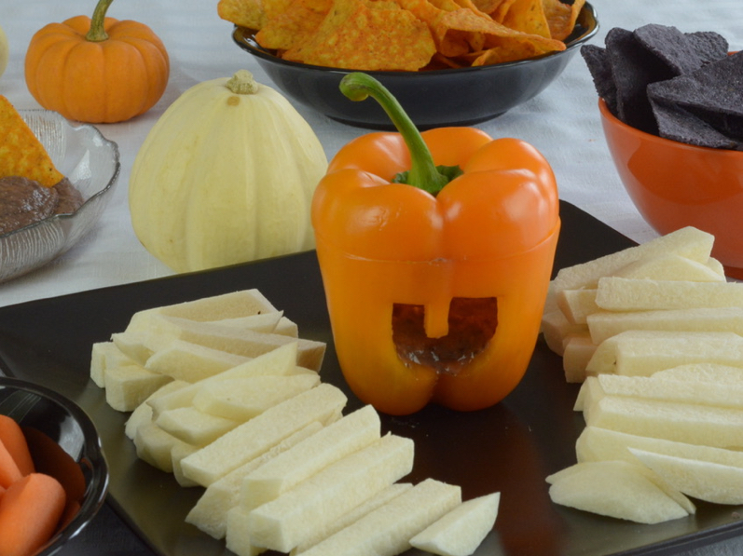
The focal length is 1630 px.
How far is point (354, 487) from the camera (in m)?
0.537
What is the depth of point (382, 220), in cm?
58.1
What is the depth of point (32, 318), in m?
0.667
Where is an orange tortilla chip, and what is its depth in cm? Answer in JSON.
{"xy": [368, 38], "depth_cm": 78.9}
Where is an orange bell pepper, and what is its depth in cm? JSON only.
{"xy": [434, 259], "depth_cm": 58.3}
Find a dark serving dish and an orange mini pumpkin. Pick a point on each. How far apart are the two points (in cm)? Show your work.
Dark serving dish: pixel (424, 85), depth ≈ 79.0 cm
Orange mini pumpkin: pixel (97, 66), depth ≈ 87.4 cm
Offset in the image plane ≈ 16.8 cm
Depth offset = 87.4 − 79.0 = 8.4 cm
Straight-line distance = √(offset in the image plane² + depth offset²) = √(16.8² + 8.4²) = 18.8 cm
